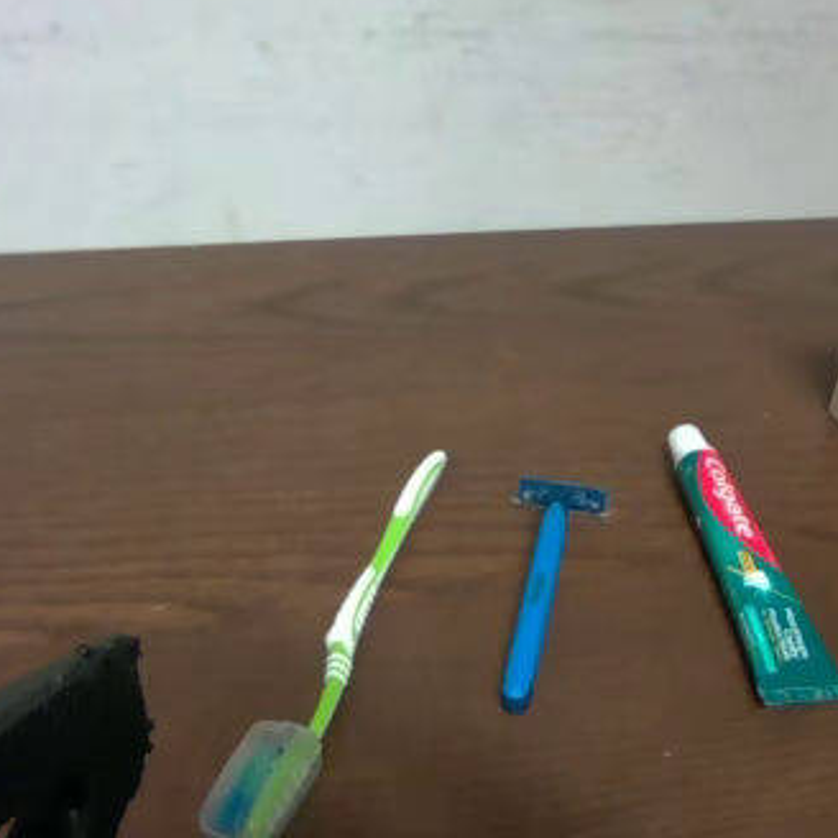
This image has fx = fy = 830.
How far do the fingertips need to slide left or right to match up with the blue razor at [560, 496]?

right: 1.5 cm

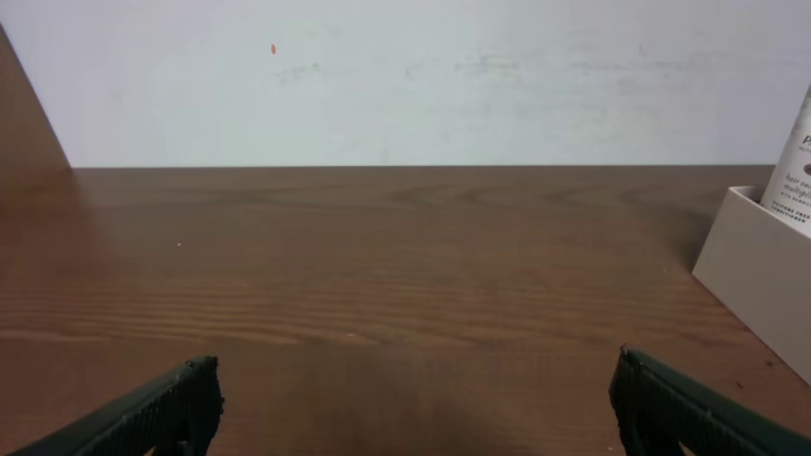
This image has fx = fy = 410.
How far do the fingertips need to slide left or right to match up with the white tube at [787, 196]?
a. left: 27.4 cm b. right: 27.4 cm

b

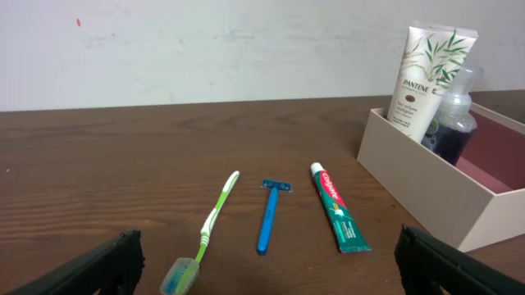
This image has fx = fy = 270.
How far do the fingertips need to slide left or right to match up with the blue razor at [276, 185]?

right: 1.5 cm

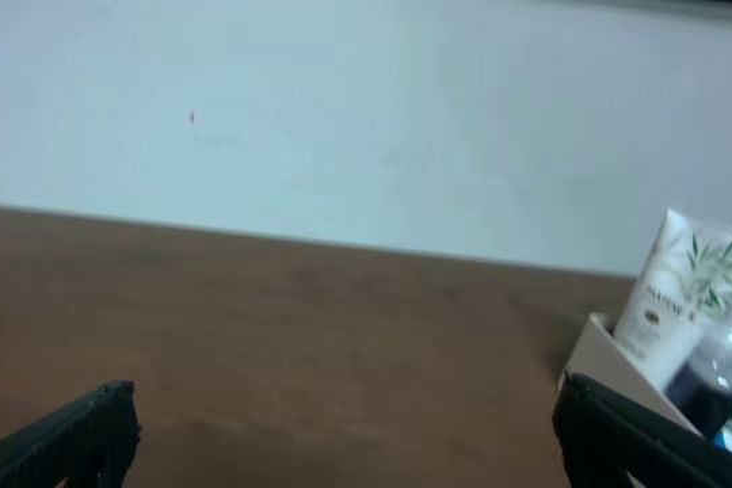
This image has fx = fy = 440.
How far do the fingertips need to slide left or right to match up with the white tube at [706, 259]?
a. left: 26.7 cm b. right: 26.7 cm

b

